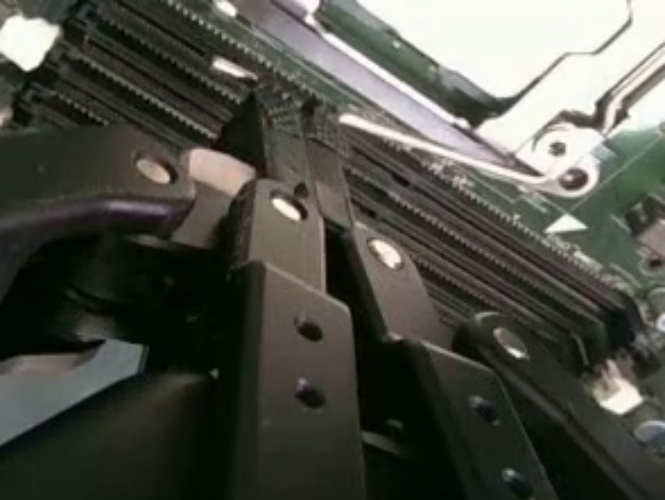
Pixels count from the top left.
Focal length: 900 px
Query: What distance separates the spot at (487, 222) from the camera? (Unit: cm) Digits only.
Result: 19.3
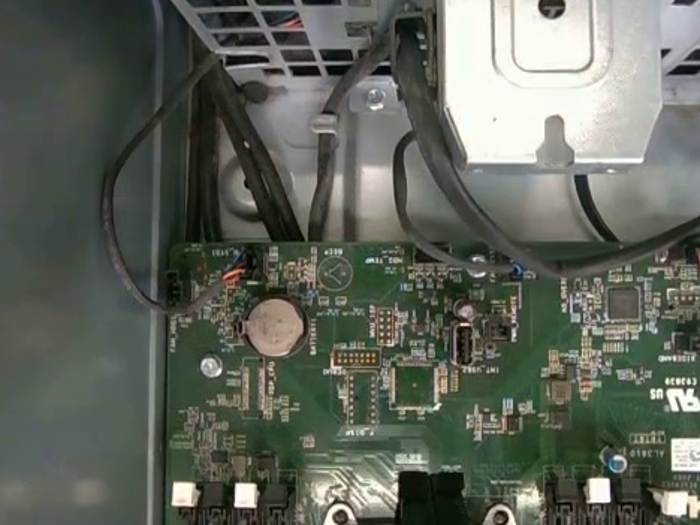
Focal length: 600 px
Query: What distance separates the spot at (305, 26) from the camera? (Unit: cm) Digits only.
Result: 18.4
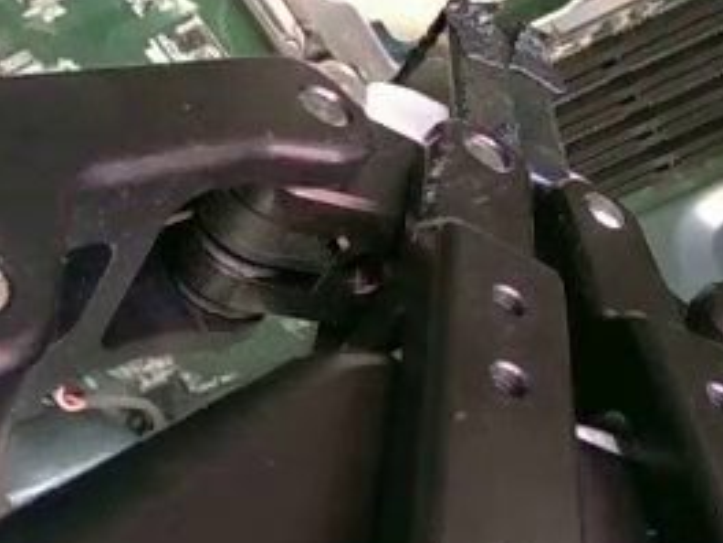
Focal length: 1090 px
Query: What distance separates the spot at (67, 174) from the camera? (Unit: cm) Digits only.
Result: 8.5
